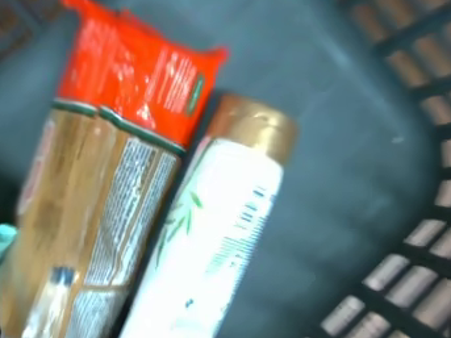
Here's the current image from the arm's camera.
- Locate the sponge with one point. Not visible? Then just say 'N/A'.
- N/A
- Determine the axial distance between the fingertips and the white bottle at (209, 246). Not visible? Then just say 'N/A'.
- 4.0 inches
